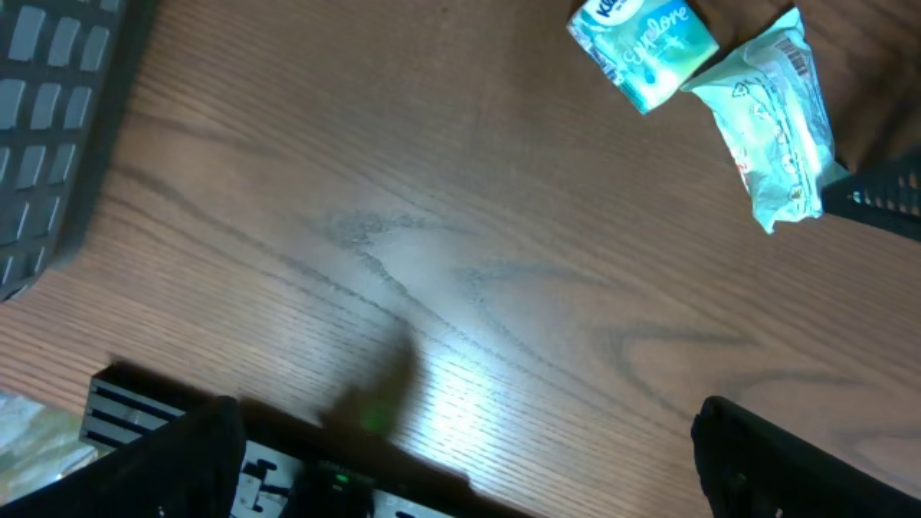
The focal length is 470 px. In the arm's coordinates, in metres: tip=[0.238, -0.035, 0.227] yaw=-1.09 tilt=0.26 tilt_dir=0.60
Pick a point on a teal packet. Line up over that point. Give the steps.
Teal packet: pixel (648, 41)
Where the gripper would land: (472, 242)
Error right in the picture ≈ 0.100 m
Error up in the picture ≈ 0.125 m
Picture right, in the arm's axes = (cos(yaw), sin(yaw)) = (cos(-1.09), sin(-1.09)) = (0.462, -0.887)
Picture up, in the arm's axes = (-sin(yaw), cos(yaw)) = (0.887, 0.462)
Move = error right × picture right + error up × picture up = 0.100 × (0.462, -0.887) + 0.125 × (0.887, 0.462) = (0.157, -0.031) m
New position = tip + move = (0.238, -0.035) + (0.157, -0.031) = (0.395, -0.066) m
Distance to move = √(0.157² + (-0.031)²) = 0.160 m
Lined up before the move (within 0.02 m)? 0.160 ≥ 0.02, so no
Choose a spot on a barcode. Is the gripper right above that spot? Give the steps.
Barcode: pixel (795, 55)
Where the gripper would land: (472, 242)
Error right in the picture ≈ 0.187 m
Error up in the picture ≈ 0.119 m
Picture right, in the arm's axes = (cos(yaw), sin(yaw)) = (cos(-1.09), sin(-1.09)) = (0.462, -0.887)
Picture up, in the arm's axes = (-sin(yaw), cos(yaw)) = (0.887, 0.462)
Move = error right × picture right + error up × picture up = 0.187 × (0.462, -0.887) + 0.119 × (0.887, 0.462) = (0.192, -0.111) m
New position = tip + move = (0.238, -0.035) + (0.192, -0.111) = (0.430, -0.146) m
Distance to move = √(0.192² + (-0.111)²) = 0.222 m
Lined up (within 0.02 m)? 0.222 ≥ 0.02, so no
